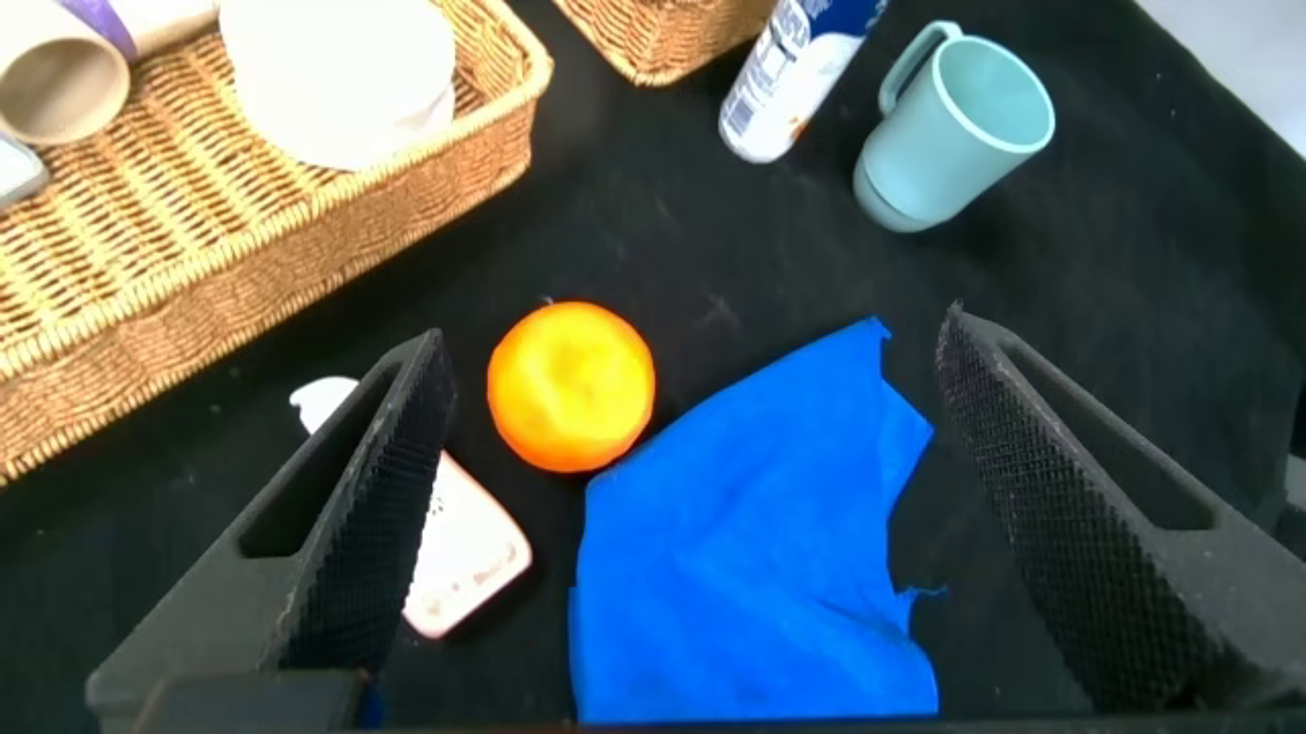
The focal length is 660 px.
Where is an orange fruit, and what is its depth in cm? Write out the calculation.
Pixel: (568, 390)
Opposite edges: (571, 302), (571, 472)
Size in the image = 472 − 302 = 170 px
Actual size ≈ 7.2 cm
Depth = focal length × actual size / size in the image = 660 × 7.2 / 170 = 28.0 cm
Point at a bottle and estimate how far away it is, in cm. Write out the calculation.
Pixel: (813, 33)
Opposite edges: (757, 41), (828, 89)
Size in the image = √((828 − 757)² + (89 − 41)²) = 86 px
Actual size ≈ 4.7 cm
Depth = focal length × actual size / size in the image = 660 × 4.7 / 86 = 36.1 cm
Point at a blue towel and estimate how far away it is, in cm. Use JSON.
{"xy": [741, 612], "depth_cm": 27.4}
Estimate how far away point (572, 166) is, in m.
0.376
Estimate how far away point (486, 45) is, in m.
0.331
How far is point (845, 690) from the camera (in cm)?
27.3
